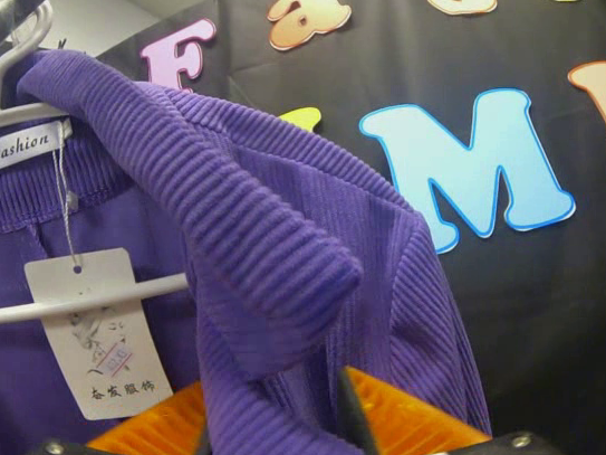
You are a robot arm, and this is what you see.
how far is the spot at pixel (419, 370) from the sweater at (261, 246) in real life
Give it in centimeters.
Roughly 11.2 cm
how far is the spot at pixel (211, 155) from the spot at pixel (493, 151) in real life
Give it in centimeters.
Roughly 58.5 cm
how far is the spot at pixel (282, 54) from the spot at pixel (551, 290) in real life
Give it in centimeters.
Roughly 79.4 cm
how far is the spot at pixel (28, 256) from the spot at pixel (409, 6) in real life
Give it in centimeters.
Roughly 88.9 cm
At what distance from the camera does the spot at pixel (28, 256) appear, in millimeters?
Roughly 121 mm
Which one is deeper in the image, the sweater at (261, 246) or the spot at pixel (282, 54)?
The spot at pixel (282, 54)
